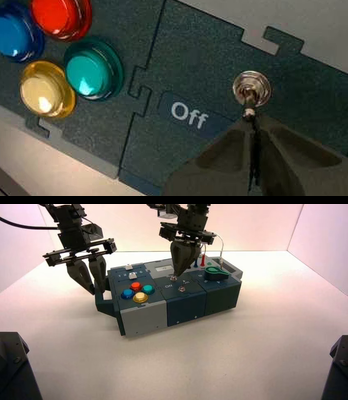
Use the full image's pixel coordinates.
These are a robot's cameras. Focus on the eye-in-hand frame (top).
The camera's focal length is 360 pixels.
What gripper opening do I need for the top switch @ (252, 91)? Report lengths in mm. About 16 mm, judging by the image.
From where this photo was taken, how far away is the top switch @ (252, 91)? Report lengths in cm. That's 15.6 cm.
